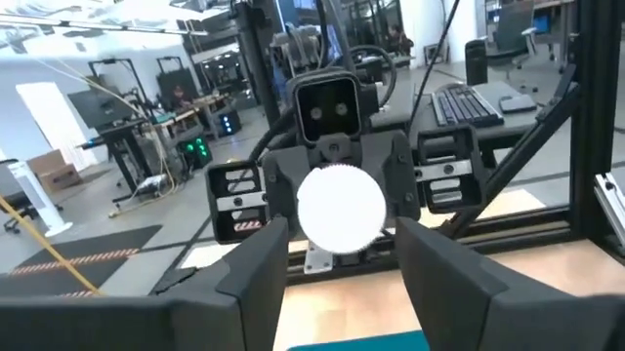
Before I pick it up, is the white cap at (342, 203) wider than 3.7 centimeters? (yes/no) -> no
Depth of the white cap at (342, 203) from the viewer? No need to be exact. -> Depth: 10 centimeters.
